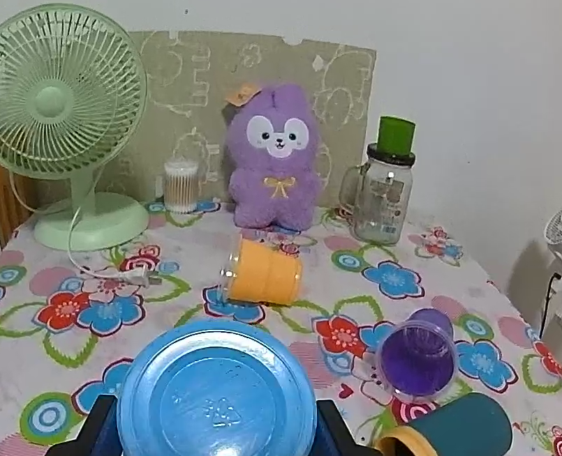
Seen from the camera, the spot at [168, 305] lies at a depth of 44.9 centimeters.
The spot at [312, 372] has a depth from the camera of 38.2 centimeters.
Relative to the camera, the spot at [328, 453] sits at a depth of 9.3 centimeters.
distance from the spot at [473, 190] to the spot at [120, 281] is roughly 67.9 centimeters
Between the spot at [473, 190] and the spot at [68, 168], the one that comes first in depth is the spot at [68, 168].
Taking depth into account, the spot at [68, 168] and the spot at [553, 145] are 91.9 centimeters apart.
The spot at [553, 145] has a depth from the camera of 79.2 centimeters.
